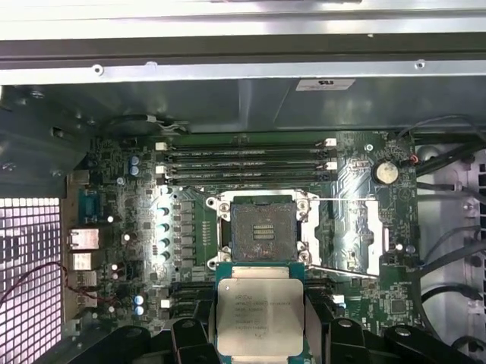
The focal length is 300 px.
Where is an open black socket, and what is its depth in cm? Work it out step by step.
Location: (263, 231)
Endpoints: (231, 231), (297, 231)
Size in pixels = 297 − 231 = 66 px
Real size ≈ 6.0 cm
Distance from the camera = focal length × real size / size in pixels = 300 × 6.0 / 66 = 27.3 cm
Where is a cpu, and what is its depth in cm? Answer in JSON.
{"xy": [260, 312], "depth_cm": 14.4}
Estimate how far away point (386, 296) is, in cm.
27.5
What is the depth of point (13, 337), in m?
0.184
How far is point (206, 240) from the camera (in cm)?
27.4
